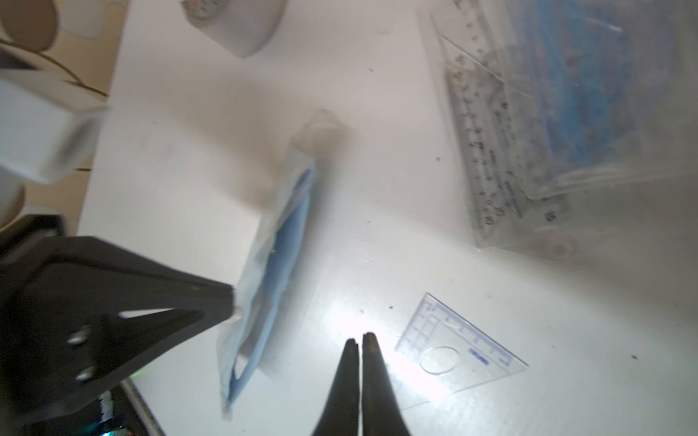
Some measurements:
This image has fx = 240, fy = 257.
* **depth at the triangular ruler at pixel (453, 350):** 16.0 cm
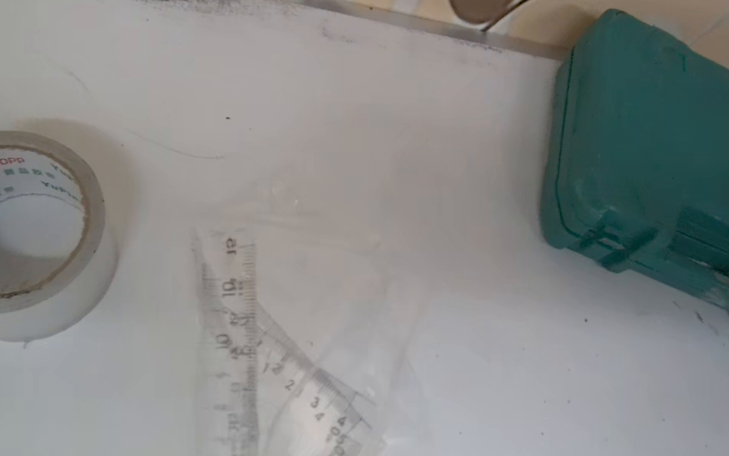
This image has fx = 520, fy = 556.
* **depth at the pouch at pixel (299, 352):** 31.1 cm
